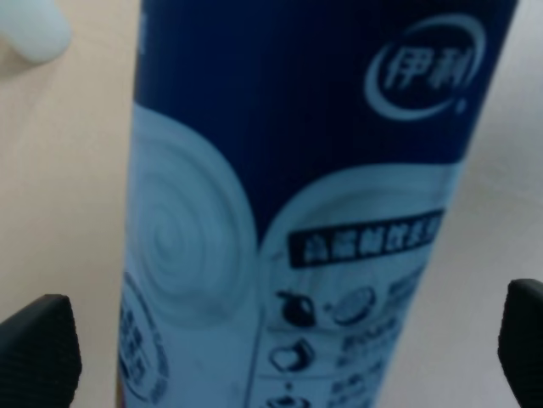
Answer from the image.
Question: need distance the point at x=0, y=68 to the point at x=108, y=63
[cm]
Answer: 9.3 cm

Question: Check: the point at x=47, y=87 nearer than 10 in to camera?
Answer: no

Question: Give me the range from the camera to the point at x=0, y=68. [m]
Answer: 0.437 m

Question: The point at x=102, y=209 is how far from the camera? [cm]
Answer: 39.0 cm

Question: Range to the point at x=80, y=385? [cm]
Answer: 35.2 cm

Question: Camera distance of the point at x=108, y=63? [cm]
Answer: 42.9 cm

